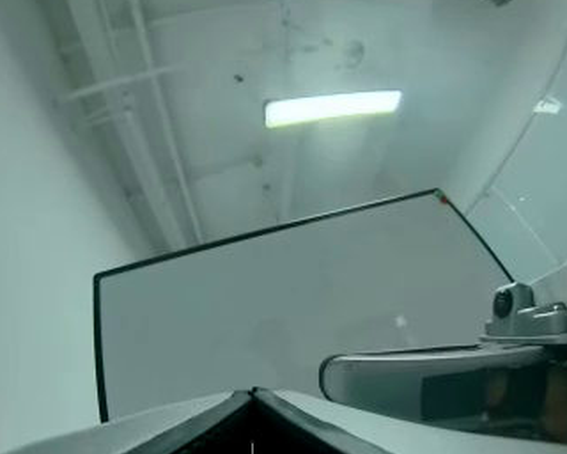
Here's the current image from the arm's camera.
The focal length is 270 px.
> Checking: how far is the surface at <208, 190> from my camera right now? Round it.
approximately 3.0 metres
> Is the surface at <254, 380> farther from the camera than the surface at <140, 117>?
no
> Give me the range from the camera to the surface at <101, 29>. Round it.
approximately 1.3 metres
